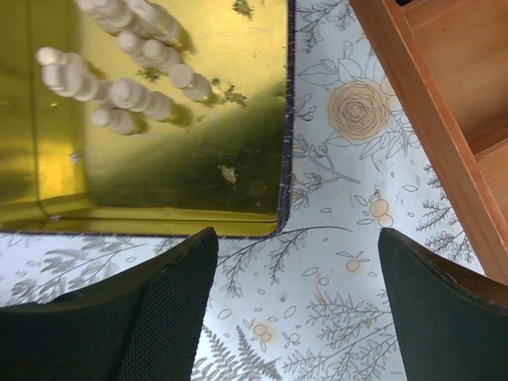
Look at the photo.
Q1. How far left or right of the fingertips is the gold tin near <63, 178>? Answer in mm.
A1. 157 millimeters left.

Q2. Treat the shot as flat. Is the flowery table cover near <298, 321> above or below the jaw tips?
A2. Below.

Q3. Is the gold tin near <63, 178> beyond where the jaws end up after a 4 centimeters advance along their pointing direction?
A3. Yes.

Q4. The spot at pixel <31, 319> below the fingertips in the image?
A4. Yes.

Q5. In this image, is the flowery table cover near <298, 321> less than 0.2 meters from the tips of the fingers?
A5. Yes.

